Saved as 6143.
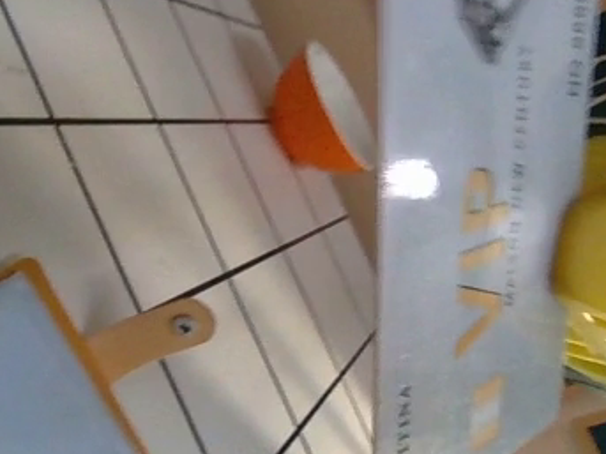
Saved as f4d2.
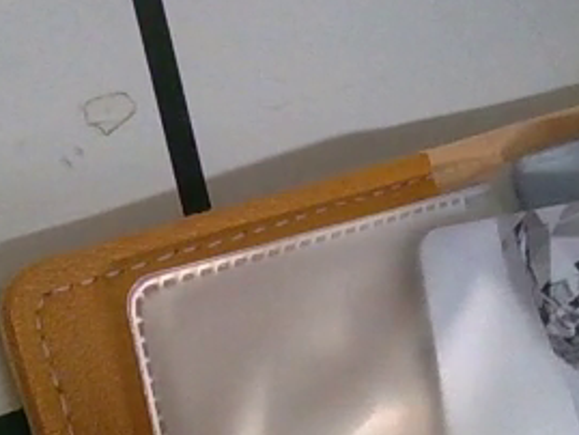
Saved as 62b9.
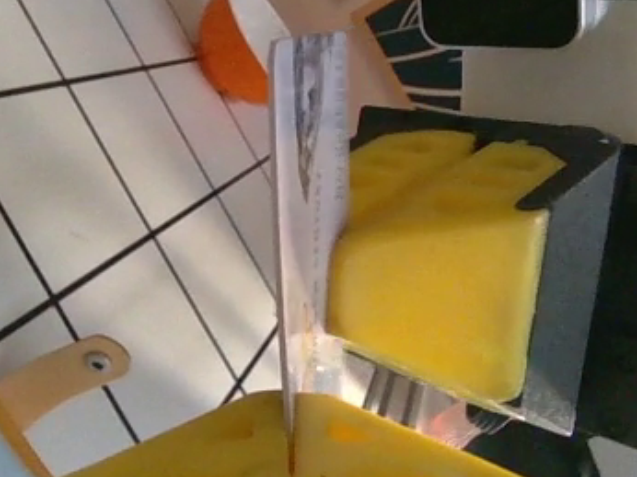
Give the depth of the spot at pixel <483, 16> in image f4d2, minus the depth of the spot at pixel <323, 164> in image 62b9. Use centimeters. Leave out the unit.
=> 2.7
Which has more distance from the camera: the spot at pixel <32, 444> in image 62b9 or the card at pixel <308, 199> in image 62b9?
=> spot at pixel <32, 444> in image 62b9
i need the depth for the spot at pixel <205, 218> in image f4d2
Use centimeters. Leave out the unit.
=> 9.5
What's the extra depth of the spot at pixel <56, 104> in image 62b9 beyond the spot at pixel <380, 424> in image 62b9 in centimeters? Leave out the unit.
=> 29.9
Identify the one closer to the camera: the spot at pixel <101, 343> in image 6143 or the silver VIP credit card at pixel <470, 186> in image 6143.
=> silver VIP credit card at pixel <470, 186> in image 6143
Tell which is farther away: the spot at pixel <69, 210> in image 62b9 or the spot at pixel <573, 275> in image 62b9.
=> spot at pixel <69, 210> in image 62b9
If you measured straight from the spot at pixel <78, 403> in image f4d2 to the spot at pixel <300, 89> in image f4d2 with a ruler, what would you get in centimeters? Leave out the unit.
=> 5.0
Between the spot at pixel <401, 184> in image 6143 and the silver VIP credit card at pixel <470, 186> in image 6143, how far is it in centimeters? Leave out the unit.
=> 1.5
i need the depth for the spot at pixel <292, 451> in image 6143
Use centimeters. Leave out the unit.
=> 39.2
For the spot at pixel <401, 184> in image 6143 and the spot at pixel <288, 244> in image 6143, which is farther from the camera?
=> spot at pixel <288, 244> in image 6143
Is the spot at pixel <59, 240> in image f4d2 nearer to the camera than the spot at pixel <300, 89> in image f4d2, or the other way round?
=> spot at pixel <59, 240> in image f4d2
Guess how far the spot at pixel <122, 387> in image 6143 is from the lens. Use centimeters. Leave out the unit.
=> 28.1
